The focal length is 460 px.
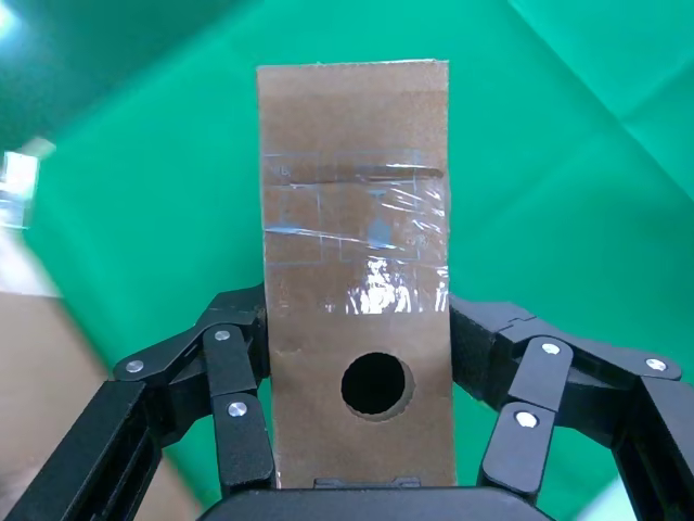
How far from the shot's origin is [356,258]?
13.2cm

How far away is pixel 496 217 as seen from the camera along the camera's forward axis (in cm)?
29.9

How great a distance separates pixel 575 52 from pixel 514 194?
8.6 centimetres

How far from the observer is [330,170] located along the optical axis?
130 mm

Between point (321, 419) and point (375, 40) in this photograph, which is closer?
point (321, 419)

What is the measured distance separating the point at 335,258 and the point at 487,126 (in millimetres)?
202

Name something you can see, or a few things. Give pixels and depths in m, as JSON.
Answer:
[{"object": "taped box", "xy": [355, 272], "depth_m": 0.132}]

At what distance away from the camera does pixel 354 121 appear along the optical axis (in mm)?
130

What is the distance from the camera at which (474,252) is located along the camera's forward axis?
0.984 ft

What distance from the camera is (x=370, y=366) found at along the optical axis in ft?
0.455

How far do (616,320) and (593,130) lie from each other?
0.116 meters

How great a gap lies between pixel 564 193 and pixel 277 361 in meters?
0.235

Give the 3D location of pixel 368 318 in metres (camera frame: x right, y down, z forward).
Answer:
(0.006, 0.017, 0.133)

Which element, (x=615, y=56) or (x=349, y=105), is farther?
(x=615, y=56)

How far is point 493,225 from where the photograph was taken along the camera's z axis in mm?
300

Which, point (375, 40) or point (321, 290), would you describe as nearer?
point (321, 290)

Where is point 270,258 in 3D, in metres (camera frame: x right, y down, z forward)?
(-0.022, 0.000, 0.130)

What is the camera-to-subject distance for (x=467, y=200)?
0.298m
